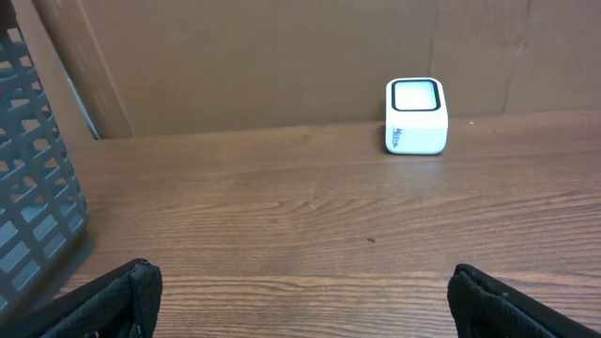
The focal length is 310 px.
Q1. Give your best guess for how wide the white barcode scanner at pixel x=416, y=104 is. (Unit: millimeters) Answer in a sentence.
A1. I'd estimate 88 mm.

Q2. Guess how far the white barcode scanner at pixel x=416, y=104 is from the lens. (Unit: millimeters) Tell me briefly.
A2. Looks like 477 mm.

